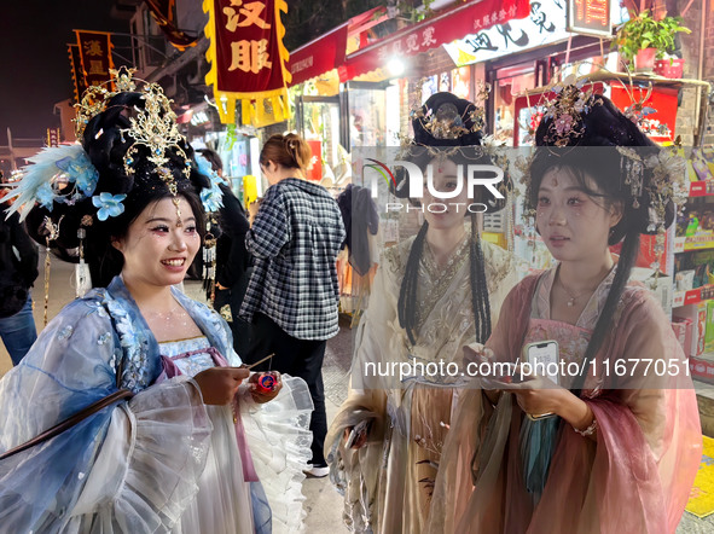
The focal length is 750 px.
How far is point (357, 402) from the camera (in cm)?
179.2
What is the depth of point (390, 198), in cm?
143.6
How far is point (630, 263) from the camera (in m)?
1.31
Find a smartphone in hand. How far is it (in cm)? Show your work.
Pixel: (544, 359)
Endpoints: (533, 343), (558, 383)
Span in pixels = √((558 − 533)² + (383 − 343)²) = 47 px
Real span ≈ 8.5 cm
Depth = focal length × real span ÷ span in pixels = 750 × 8.5 ÷ 47 = 135.6 cm
